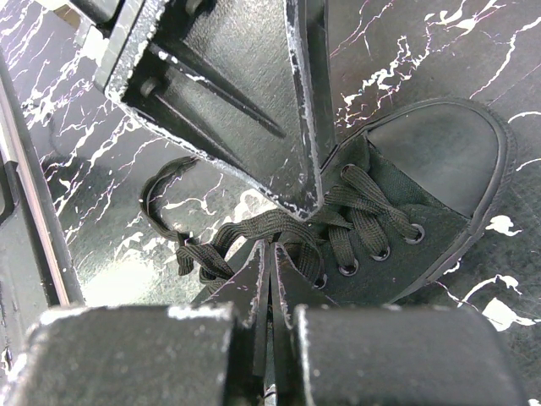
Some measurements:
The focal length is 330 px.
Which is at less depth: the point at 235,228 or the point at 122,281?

The point at 235,228.

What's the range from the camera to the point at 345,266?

15.4 centimetres.

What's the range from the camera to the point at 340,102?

22.8 centimetres.

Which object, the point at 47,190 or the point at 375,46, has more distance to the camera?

The point at 47,190.

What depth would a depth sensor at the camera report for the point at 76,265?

31.0 centimetres.

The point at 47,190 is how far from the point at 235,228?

30.2 centimetres.

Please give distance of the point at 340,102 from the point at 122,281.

22.8 centimetres.

